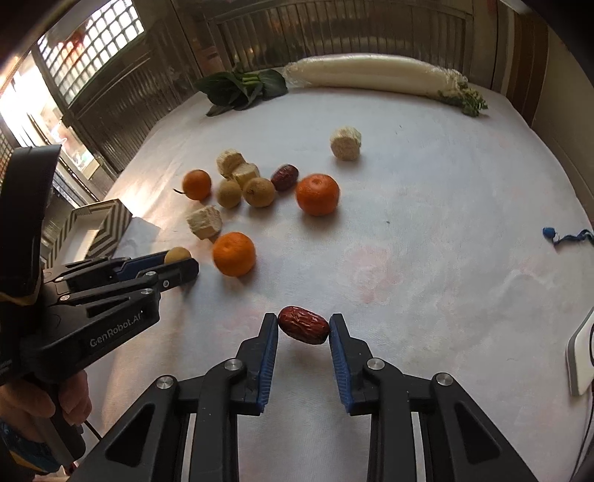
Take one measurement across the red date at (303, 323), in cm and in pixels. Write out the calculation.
True size ≈ 1.7 cm
Endpoints: (297, 340), (309, 310)
Apparent size = √((309 − 297)² + (340 − 310)²) = 32 px
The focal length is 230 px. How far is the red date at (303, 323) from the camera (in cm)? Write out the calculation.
Depth = focal length × true size ÷ apparent size = 230 × 1.7 ÷ 32 = 12.2 cm
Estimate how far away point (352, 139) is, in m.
0.184
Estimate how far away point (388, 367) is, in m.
0.073
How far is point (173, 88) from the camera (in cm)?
47.2
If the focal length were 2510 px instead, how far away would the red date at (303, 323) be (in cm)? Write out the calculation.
Depth = focal length × true size ÷ apparent size = 2510 × 1.7 ÷ 32 = 133.3 cm
